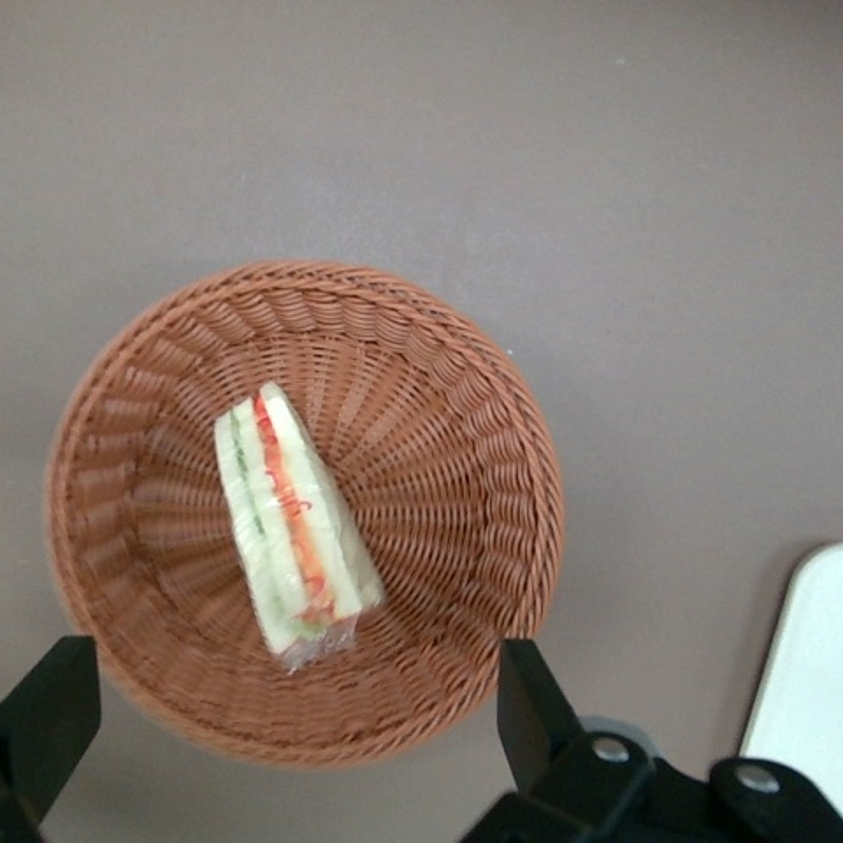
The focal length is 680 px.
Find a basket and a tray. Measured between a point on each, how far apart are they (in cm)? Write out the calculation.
Basket: at (473, 457), depth ≈ 42.0 cm
Tray: at (842, 694), depth ≈ 44.2 cm
Gap across the image ≈ 29.0 cm
Depth gap = 44.2 - 42.0 = 2.2 cm
Total distance = √(gap across the image² + depth gap²) = √(29.0² + 2.2²) = 29.1 cm
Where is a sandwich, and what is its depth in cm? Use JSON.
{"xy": [294, 529], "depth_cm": 33.9}
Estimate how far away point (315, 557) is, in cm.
32.9
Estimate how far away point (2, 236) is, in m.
0.422
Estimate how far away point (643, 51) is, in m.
0.401
